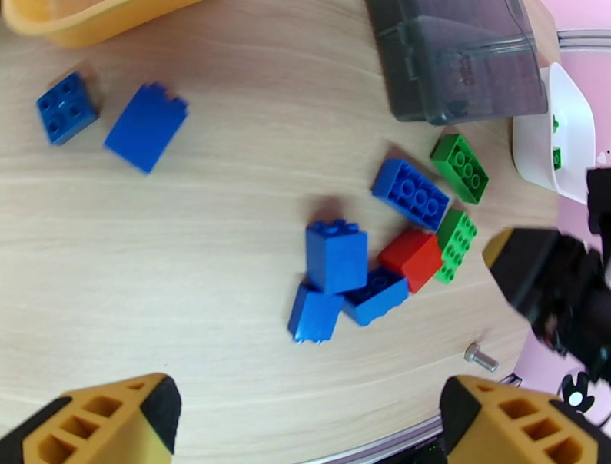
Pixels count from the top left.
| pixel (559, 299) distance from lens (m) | 0.14 |
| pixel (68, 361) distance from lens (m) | 0.17 |
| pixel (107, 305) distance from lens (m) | 0.18 |
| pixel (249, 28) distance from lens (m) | 0.18 |
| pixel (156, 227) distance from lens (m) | 0.18 |
